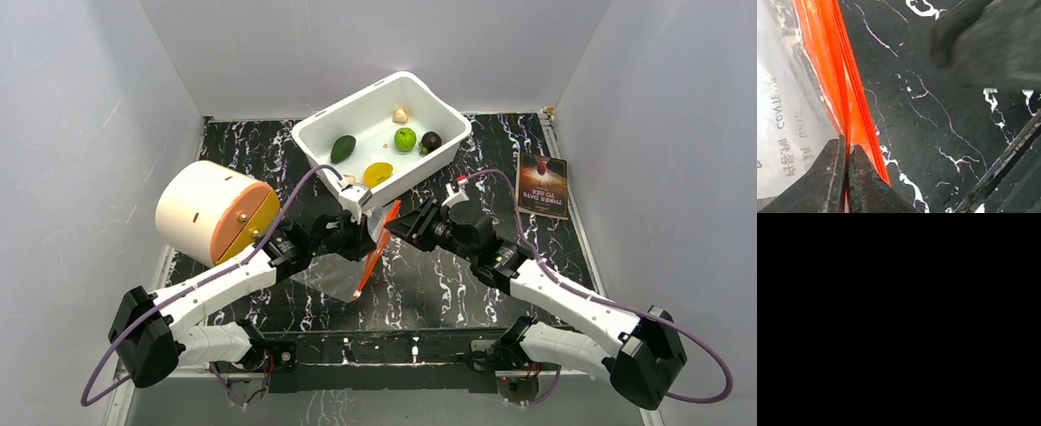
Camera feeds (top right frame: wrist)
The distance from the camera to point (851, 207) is 3.4 in.
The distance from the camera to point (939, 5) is 13.6 in.
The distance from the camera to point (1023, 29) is 3.5 in.
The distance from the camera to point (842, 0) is 12.0 in.
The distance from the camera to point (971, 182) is 14.0 in.
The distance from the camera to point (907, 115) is 12.9 in.
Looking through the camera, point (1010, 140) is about 14.9 in away.
